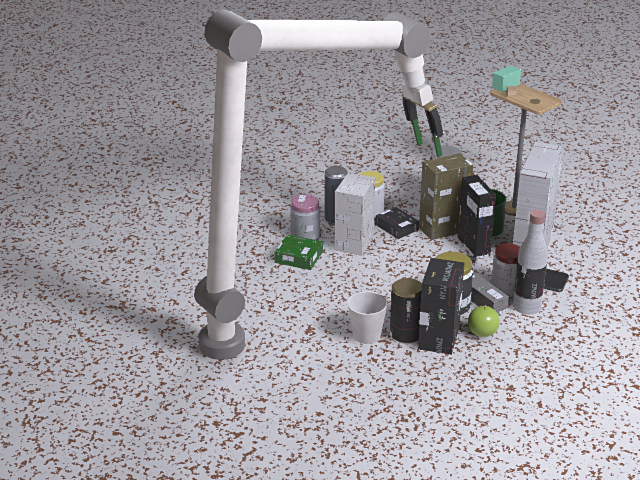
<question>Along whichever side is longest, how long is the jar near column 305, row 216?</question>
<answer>0.1 m</answer>
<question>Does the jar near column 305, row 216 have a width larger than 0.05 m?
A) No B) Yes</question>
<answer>B)</answer>
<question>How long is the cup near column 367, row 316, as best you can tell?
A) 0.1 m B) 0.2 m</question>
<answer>A)</answer>
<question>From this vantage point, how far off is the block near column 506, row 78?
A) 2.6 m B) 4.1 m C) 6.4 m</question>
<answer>A)</answer>
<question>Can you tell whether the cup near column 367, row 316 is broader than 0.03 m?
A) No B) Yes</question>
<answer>B)</answer>
